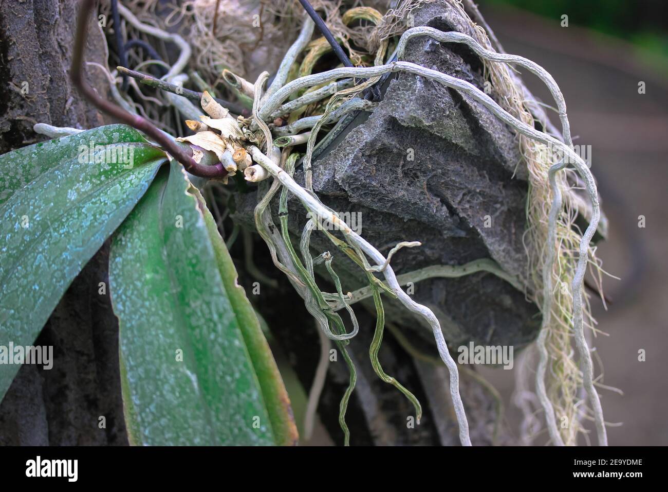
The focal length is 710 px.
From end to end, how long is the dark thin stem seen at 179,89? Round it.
In the real world, the longest dimension of the dark thin stem seen at 179,89 is about 9 centimeters.
